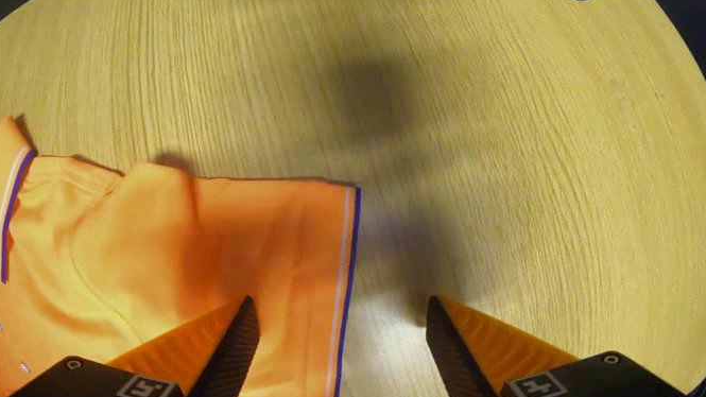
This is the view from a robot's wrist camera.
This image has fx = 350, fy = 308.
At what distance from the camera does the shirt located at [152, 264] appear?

138 millimeters

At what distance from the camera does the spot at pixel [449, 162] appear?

147 millimeters

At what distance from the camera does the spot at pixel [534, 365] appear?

85 millimeters

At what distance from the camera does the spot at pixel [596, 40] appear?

158 millimeters

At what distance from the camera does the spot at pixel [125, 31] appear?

148 millimeters

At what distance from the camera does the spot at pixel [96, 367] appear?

65 millimeters

